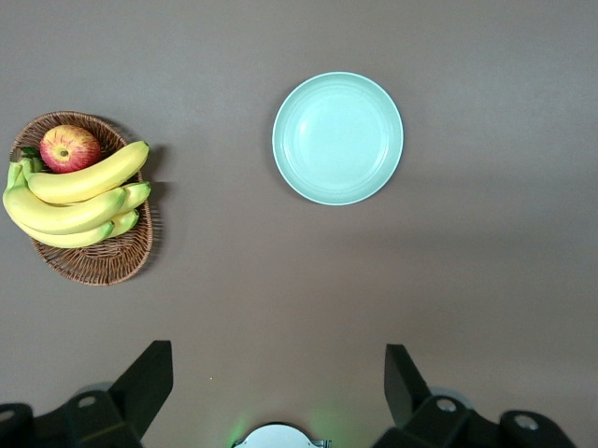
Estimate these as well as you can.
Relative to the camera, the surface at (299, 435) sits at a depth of 70 cm.
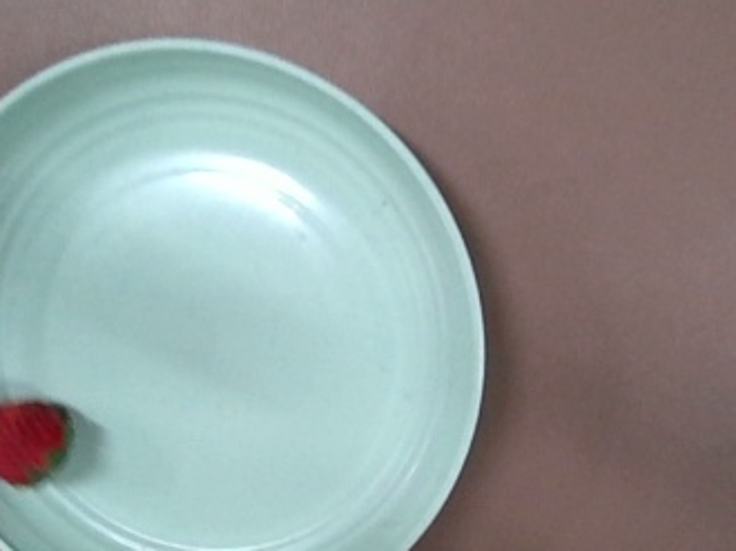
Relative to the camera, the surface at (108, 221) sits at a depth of 31 cm.
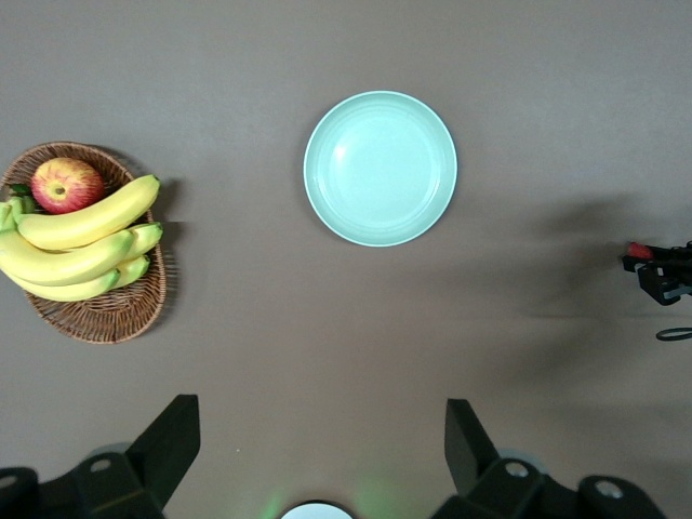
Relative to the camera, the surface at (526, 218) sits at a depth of 58 cm.
